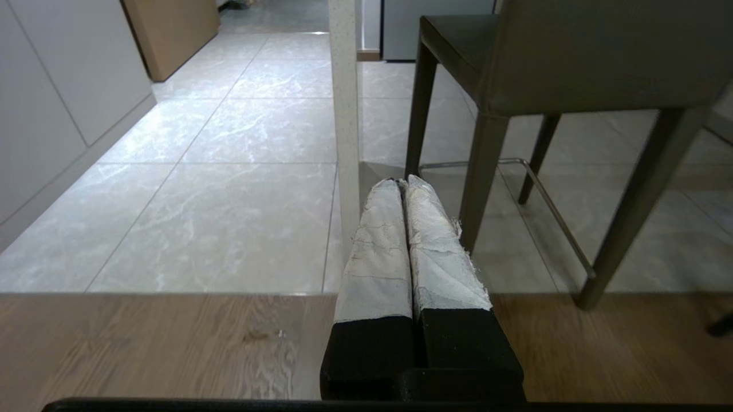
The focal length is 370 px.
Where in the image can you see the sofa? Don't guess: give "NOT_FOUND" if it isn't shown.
NOT_FOUND

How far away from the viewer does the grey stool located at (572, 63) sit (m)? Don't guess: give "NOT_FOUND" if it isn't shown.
approx. 0.508 m

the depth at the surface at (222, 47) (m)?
approx. 2.600 m

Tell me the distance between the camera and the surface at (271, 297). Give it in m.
approx. 0.957 m

